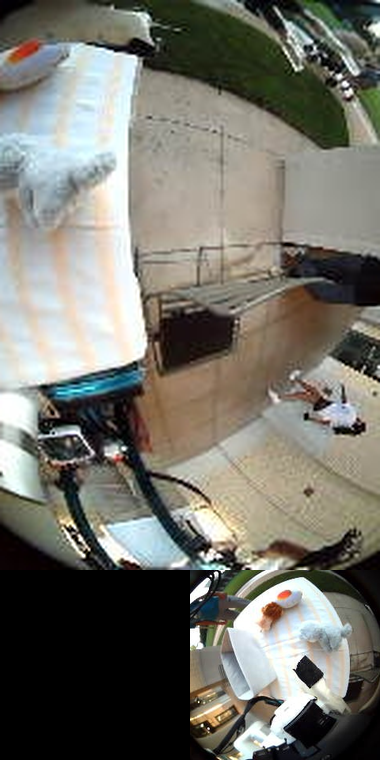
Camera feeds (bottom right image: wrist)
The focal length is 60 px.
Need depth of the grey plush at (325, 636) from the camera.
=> Somewhere near 14.5 centimeters.
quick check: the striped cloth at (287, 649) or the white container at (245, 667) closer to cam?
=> The white container, it seems.
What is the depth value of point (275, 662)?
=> It's 29.8 centimeters away.
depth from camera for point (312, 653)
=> 22.8 centimeters from the camera.
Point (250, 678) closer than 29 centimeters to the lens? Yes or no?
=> yes
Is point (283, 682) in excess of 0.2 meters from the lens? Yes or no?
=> yes
